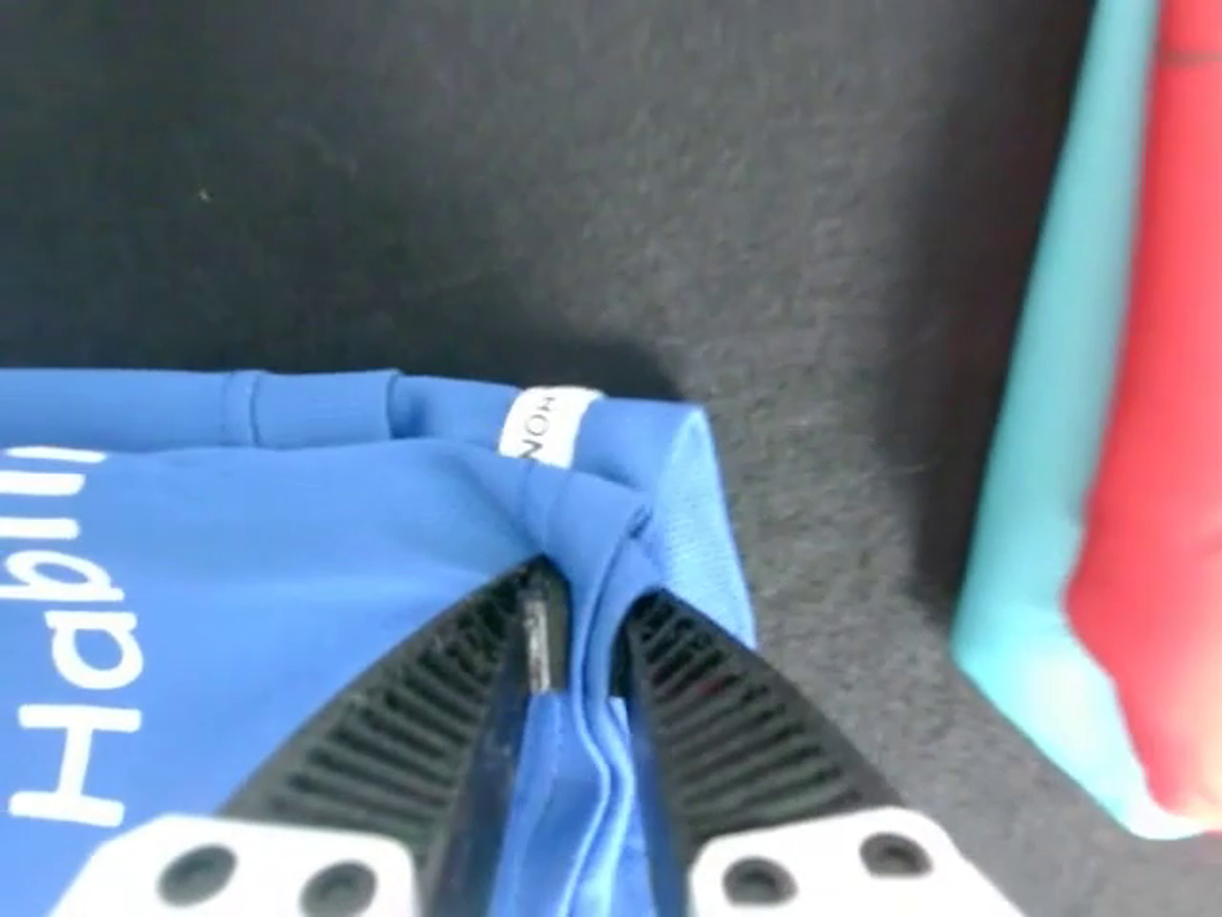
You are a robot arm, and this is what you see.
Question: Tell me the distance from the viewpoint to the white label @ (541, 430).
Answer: 13.9 centimetres

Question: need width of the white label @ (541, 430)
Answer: 1.2 centimetres

